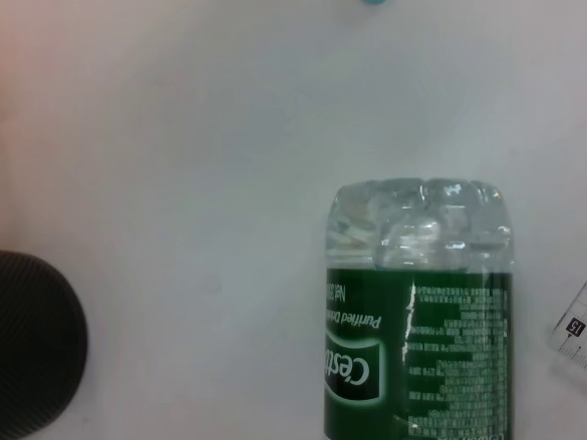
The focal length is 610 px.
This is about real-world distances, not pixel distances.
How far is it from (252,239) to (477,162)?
0.09 m

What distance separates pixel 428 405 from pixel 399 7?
15.5cm

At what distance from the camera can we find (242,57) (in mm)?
257

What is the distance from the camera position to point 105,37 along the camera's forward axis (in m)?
0.27

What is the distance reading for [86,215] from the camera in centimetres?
26.3

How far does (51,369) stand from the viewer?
0.23 m

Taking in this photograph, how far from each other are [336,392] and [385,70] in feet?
0.42

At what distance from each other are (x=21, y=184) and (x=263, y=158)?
0.11m

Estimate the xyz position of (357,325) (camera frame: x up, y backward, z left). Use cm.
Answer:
(-3.2, -18.6, -1.9)

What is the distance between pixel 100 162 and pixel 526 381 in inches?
7.55

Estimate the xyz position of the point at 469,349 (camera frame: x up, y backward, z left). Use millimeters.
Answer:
(-38, -179, -51)

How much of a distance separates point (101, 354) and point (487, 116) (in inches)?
7.22

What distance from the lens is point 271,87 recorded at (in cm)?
25.4

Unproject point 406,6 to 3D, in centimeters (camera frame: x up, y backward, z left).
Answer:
(8.6, -24.7, -4.5)

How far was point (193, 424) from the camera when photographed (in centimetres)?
24.8

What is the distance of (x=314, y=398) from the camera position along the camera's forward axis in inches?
9.49

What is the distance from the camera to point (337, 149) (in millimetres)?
247

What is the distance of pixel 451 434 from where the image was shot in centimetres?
17.6
